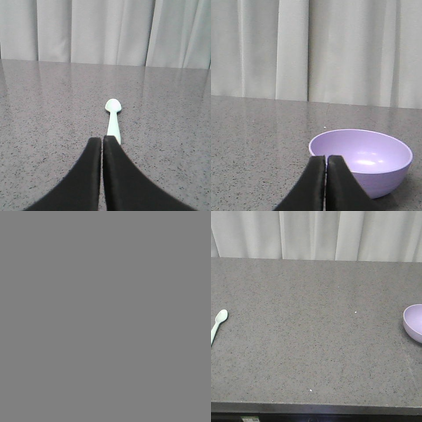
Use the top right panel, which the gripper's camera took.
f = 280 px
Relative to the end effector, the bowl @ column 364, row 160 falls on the right.
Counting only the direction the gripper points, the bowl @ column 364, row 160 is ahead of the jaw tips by 256 mm.
